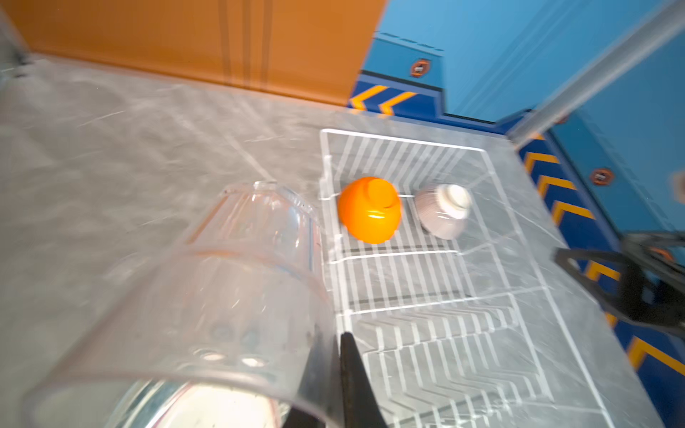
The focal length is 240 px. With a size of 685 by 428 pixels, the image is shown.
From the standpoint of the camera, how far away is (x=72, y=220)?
1.036 ft

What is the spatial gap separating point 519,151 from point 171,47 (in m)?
0.983

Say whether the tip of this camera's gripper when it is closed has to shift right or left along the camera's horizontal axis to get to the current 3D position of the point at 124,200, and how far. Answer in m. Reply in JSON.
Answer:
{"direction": "left", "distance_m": 0.300}

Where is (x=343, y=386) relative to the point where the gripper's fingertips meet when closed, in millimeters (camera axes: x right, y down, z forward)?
(3, -4, -26)

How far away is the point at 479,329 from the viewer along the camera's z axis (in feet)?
1.394

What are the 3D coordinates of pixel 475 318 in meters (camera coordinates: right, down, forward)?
(0.256, 0.183, 0.432)

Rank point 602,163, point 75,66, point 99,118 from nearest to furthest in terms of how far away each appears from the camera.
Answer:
point 99,118
point 75,66
point 602,163

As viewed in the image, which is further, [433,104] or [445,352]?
[433,104]

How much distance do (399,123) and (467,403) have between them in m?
0.546

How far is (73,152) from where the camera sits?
1.152ft

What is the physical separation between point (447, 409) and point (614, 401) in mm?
377

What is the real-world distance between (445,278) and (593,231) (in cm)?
49.4

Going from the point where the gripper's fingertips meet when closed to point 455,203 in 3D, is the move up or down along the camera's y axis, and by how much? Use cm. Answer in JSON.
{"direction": "up", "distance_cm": 6.2}

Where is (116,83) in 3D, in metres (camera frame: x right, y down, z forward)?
(-0.382, -0.208, 0.421)

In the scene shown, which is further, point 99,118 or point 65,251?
point 99,118

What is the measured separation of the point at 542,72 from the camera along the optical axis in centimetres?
60.9

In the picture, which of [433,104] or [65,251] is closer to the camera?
[65,251]

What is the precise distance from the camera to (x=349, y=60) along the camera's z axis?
51.1cm

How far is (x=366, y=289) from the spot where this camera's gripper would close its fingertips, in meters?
0.315

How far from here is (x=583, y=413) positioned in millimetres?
420

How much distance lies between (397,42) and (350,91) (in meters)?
0.135

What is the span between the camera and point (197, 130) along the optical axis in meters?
0.429

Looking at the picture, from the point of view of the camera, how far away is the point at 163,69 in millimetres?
474

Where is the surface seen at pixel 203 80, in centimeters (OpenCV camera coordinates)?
(-27.2, -25.4, 50.3)

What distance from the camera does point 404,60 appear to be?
531 mm

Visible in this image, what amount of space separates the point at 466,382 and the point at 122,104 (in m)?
0.708

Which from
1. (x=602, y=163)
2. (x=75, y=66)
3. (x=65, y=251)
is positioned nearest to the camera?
(x=65, y=251)
